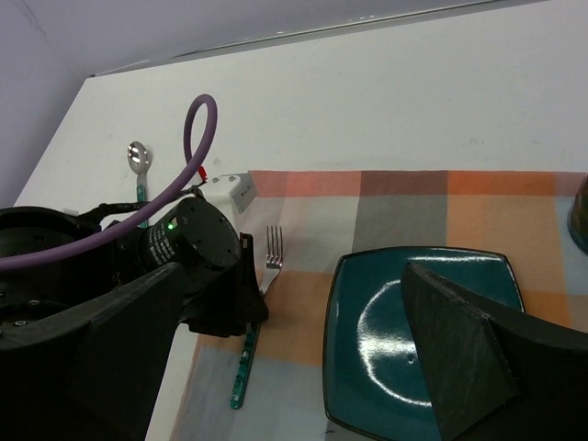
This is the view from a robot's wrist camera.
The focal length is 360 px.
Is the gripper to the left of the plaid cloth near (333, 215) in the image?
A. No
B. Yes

B. Yes

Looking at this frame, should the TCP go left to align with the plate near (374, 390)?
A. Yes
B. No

B. No

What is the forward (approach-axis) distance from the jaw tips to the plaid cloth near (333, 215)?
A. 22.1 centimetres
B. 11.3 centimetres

A. 22.1 centimetres

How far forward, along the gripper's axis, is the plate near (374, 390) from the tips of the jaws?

1.9 centimetres

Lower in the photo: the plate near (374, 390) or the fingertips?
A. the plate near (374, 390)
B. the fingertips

A. the plate near (374, 390)

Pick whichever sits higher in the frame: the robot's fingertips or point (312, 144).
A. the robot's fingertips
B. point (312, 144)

B. point (312, 144)

